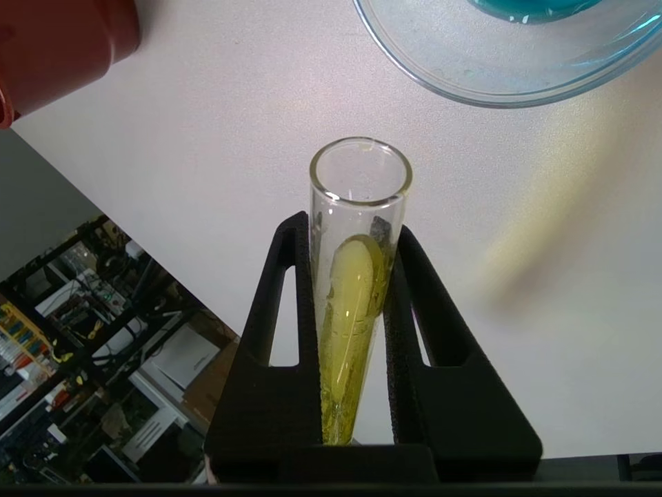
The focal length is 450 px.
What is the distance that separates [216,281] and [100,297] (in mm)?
2648

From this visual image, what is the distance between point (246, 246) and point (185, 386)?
2.471 m

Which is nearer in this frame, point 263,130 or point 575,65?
point 575,65

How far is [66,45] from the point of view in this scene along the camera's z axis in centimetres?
21.7

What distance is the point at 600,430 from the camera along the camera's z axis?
25.4 centimetres

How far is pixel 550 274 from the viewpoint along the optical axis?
0.208 metres

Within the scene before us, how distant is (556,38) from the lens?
0.483 ft

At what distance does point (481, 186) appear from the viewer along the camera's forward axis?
199 mm

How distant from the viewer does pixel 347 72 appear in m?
0.201

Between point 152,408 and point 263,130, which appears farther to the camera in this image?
point 152,408

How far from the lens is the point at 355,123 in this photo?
0.216 metres

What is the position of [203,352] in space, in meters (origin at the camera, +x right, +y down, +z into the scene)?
(-0.794, 0.647, 2.732)

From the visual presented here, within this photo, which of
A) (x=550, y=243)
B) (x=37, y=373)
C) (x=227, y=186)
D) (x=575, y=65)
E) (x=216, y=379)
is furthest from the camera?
(x=216, y=379)

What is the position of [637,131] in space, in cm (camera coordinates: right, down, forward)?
(10.2, -3.9, 15.3)

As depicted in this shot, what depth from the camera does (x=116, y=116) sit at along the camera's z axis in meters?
0.339

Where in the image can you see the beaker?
(488, 96)

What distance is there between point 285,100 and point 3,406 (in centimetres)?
340.4

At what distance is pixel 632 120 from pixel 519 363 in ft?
0.491
